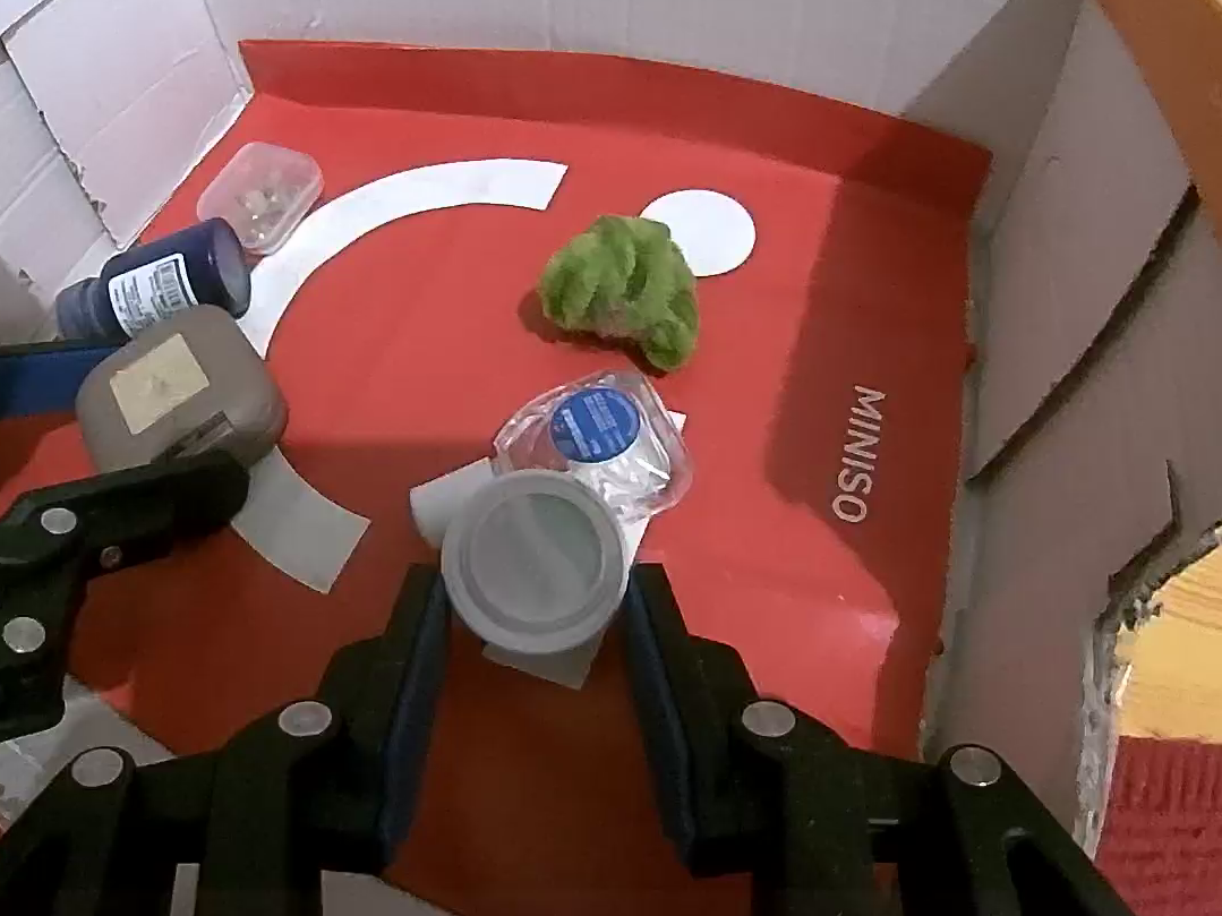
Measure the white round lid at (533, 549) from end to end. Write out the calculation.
Real span ≈ 3.2 cm
Endpoints: (533, 470), (533, 653)
Span in pixels = 653 - 470 = 183 px
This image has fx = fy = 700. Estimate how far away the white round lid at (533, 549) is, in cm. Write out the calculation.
Depth = focal length × real span / span in pixels = 700 × 3.2 / 183 = 12.2 cm
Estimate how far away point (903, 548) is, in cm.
12.7
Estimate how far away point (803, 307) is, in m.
0.163
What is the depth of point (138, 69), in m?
0.194
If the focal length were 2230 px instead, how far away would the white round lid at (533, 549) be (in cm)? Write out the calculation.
Depth = focal length × real span / span in pixels = 2230 × 3.2 / 183 = 39.0 cm
